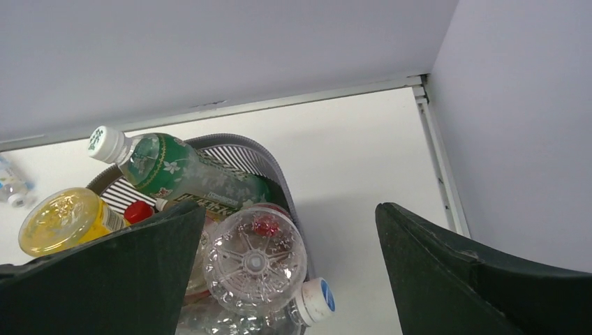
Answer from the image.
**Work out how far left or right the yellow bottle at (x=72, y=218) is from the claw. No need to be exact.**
19 cm to the left, roughly.

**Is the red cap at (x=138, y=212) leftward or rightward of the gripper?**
The red cap at (x=138, y=212)? left.

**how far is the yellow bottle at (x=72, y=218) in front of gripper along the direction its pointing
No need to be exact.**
The yellow bottle at (x=72, y=218): 5 cm.

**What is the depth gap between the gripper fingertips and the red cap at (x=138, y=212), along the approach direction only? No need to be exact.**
The red cap at (x=138, y=212): 9 cm.

